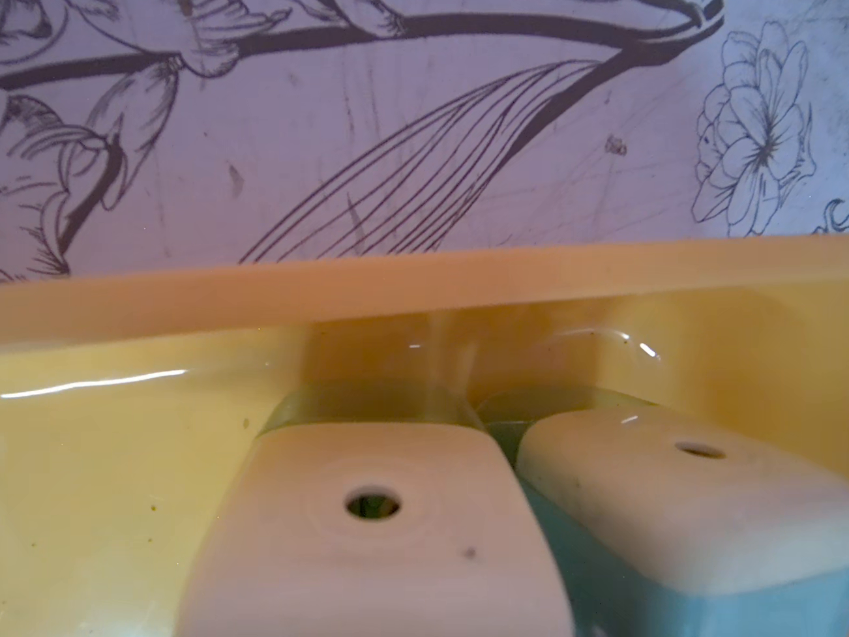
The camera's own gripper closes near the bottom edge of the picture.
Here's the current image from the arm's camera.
Centering the tool tip on the yellow tray @ (x=2, y=443) calls for a sideways translation of 10.1 centimetres left.
The fingertips would draw even with the yellow tray @ (x=2, y=443) after a forward move of 3.4 centimetres.
To bring the jaws onto the yellow tray @ (x=2, y=443) vertically in the wrist view, the gripper should travel 1.5 centimetres up.
